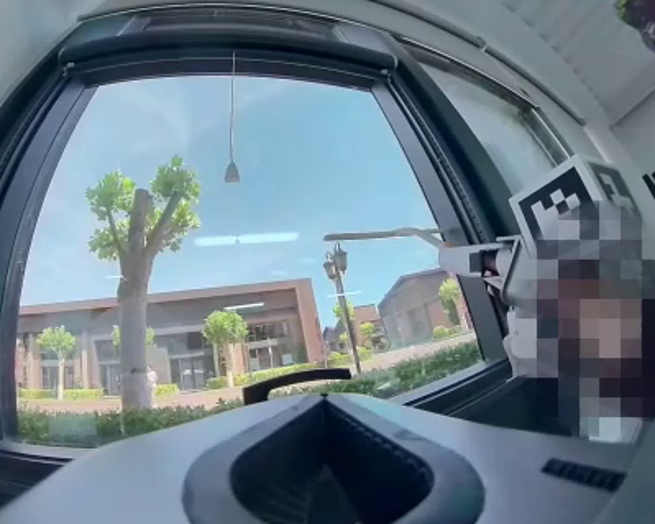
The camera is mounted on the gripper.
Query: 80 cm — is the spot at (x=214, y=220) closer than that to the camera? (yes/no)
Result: Yes
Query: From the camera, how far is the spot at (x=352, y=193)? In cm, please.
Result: About 45.7 cm
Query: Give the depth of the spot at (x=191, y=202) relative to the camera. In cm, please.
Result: About 35.3 cm
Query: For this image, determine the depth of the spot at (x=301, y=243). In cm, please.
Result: About 38.5 cm
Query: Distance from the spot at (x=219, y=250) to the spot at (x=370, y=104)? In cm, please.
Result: About 54.7 cm
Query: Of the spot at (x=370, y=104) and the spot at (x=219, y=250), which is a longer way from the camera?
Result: The spot at (x=370, y=104)
